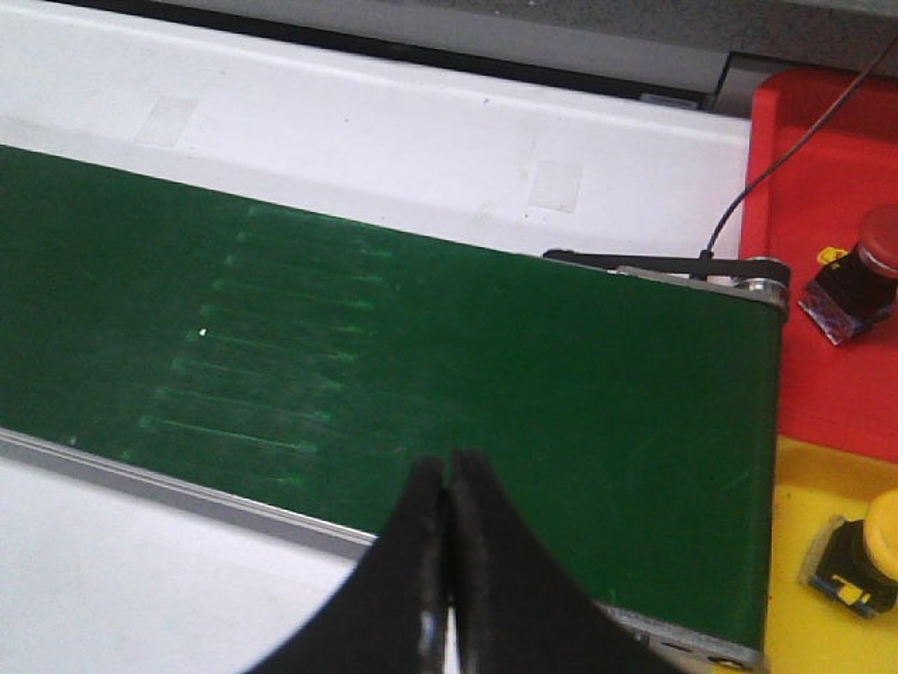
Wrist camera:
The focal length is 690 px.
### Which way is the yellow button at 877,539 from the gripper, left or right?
right

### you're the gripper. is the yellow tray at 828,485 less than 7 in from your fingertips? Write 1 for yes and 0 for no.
0

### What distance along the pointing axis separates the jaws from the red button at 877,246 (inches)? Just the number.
8.8

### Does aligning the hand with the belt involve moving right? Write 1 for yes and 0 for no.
0

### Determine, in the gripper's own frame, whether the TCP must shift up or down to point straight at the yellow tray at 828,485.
down

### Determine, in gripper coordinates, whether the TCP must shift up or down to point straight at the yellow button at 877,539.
down

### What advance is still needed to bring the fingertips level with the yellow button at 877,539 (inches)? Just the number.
4.7

